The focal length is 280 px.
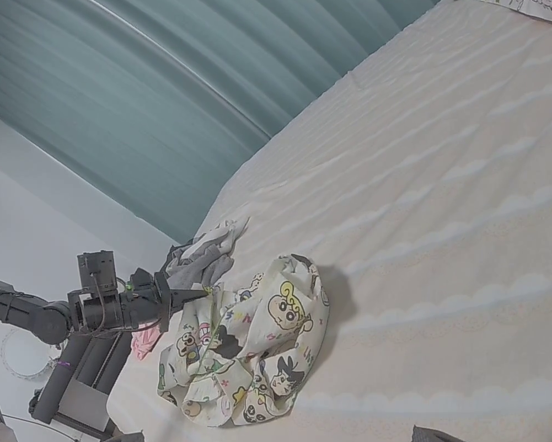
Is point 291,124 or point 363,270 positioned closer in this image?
point 363,270

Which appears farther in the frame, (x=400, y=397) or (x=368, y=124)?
(x=368, y=124)

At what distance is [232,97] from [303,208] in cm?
141.5

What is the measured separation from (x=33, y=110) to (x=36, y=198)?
0.80m

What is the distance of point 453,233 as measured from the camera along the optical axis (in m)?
0.24

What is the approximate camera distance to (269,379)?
0.872ft

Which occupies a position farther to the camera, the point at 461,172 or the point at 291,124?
the point at 291,124

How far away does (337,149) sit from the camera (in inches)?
24.50

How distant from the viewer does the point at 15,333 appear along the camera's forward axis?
5.938 feet

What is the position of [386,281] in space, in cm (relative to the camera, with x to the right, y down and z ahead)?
(10.8, 5.5, 26.4)

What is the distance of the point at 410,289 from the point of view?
0.23m

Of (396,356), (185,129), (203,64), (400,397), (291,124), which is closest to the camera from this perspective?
(400,397)

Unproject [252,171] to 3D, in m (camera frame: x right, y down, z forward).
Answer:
(-0.108, -0.231, 1.348)

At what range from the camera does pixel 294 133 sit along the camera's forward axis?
1.17m

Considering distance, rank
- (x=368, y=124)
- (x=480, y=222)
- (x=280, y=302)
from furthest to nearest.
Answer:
(x=368, y=124)
(x=280, y=302)
(x=480, y=222)

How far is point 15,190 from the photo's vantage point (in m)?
2.11

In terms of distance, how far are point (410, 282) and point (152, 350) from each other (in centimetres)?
83.7

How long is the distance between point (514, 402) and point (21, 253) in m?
3.03

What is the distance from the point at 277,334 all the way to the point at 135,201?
2.67m

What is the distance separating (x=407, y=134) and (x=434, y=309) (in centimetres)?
30.9

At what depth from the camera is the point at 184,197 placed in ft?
7.82

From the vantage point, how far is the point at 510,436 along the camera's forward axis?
9.9 centimetres

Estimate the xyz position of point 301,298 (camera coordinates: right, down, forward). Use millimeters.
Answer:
(24, 72, 264)
